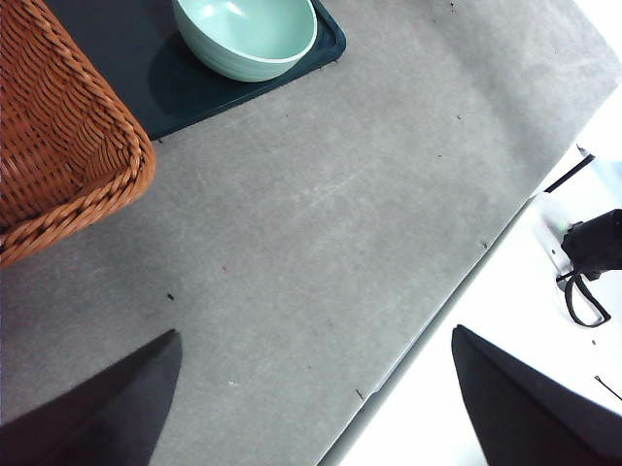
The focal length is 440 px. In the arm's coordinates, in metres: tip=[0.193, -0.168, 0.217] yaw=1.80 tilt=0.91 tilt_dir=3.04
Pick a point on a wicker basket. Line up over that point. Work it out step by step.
Wicker basket: pixel (79, 159)
Where the gripper would land: (201, 412)
Gap right in the picture ≈ -0.102 m
Gap up in the picture ≈ 0.146 m
Picture right, in the arm's axes = (cos(yaw), sin(yaw)) = (cos(1.80), sin(1.80)) = (-0.227, 0.974)
Picture up, in the arm's axes = (-sin(yaw), cos(yaw)) = (-0.974, -0.227)
Move = gap right × picture right + gap up × picture up = -0.102 × (-0.227, 0.974) + 0.146 × (-0.974, -0.227) = (-0.119, -0.132) m
Target = tip + move = (0.193, -0.168) + (-0.119, -0.132) = (0.074, -0.300) m
Distance to move = √((-0.119)² + (-0.132)²) = 0.178 m
Lined up to begin with (within 0.02 m)? 0.178 ≥ 0.02, so no
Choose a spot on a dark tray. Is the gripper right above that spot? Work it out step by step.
Dark tray: pixel (130, 38)
Where the gripper would land: (201, 412)
Gap right in the picture ≈ -0.094 m
Gap up in the picture ≈ 0.276 m
Picture right, in the arm's axes = (cos(yaw), sin(yaw)) = (cos(1.80), sin(1.80)) = (-0.227, 0.974)
Picture up, in the arm's axes = (-sin(yaw), cos(yaw)) = (-0.974, -0.227)
Move = gap right × picture right + gap up × picture up = -0.094 × (-0.227, 0.974) + 0.276 × (-0.974, -0.227) = (-0.247, -0.154) m
Target = tip + move = (0.193, -0.168) + (-0.247, -0.154) = (-0.054, -0.322) m
Distance to move = √((-0.247)² + (-0.154)²) = 0.291 m
Lined up (within 0.02 m)? 0.291 ≥ 0.02, so no
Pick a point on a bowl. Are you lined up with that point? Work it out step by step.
Bowl: pixel (249, 41)
Where the gripper would land: (201, 412)
Gap right in the picture ≈ 0.001 m
Gap up in the picture ≈ 0.316 m
Picture right, in the arm's axes = (cos(yaw), sin(yaw)) = (cos(1.80), sin(1.80)) = (-0.227, 0.974)
Picture up, in the arm's axes = (-sin(yaw), cos(yaw)) = (-0.974, -0.227)
Move = gap right × picture right + gap up × picture up = 0.001 × (-0.227, 0.974) + 0.316 × (-0.974, -0.227) = (-0.308, -0.071) m
Target = tip + move = (0.193, -0.168) + (-0.308, -0.071) = (-0.115, -0.239) m
Distance to move = √((-0.308)² + (-0.071)²) = 0.316 m
Lined up (within 0.02 m)? 0.316 ≥ 0.02, so no
